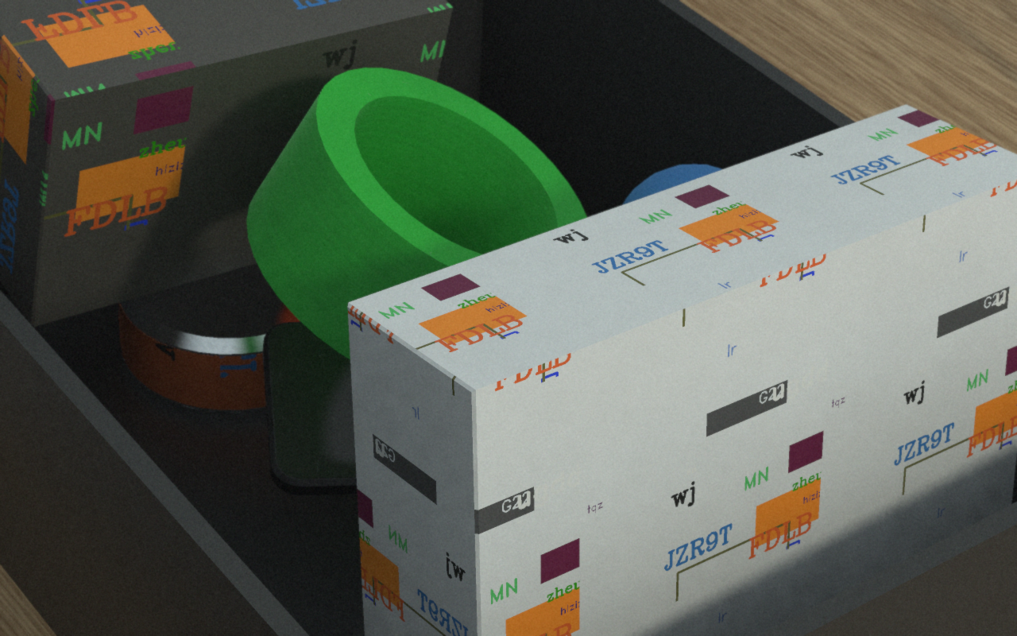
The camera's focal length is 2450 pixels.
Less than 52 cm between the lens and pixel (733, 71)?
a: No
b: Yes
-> a
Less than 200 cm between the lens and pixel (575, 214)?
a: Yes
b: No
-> a
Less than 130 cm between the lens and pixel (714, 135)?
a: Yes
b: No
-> a
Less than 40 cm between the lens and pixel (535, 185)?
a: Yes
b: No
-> b
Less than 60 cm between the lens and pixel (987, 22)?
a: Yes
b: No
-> b
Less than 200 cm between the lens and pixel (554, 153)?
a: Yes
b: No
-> a
